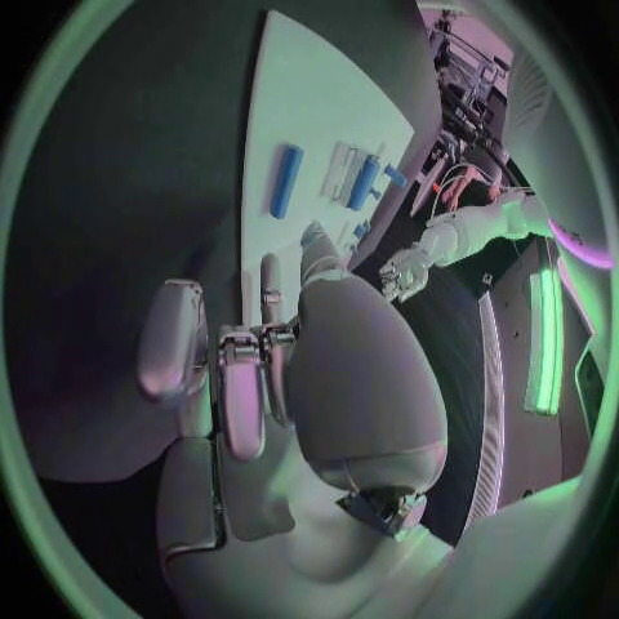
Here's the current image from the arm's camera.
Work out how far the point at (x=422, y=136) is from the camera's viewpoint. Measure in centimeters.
31.7 centimeters.
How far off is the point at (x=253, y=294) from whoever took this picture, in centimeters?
21.1 centimeters.
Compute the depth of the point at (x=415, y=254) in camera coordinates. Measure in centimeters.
41.2 centimeters.
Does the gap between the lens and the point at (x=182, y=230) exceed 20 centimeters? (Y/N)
N.
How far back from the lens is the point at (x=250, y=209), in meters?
0.131 meters.
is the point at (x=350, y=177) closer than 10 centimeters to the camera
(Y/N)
N.
